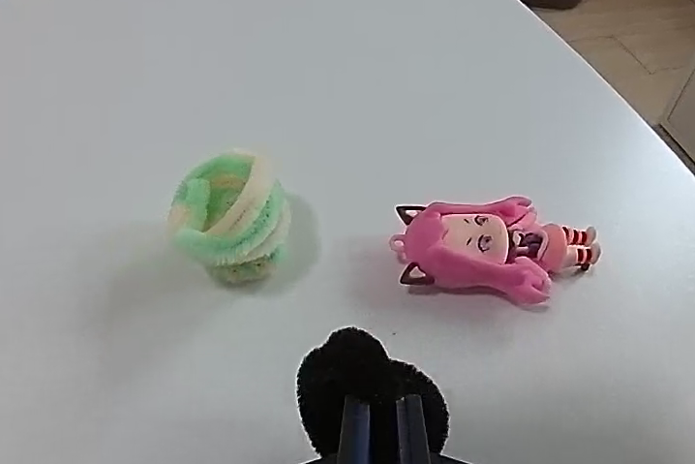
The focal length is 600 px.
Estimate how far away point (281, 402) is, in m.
0.157
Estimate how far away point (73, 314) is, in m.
0.163
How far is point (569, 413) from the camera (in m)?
0.165
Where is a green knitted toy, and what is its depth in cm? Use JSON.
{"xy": [227, 220], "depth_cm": 14.8}
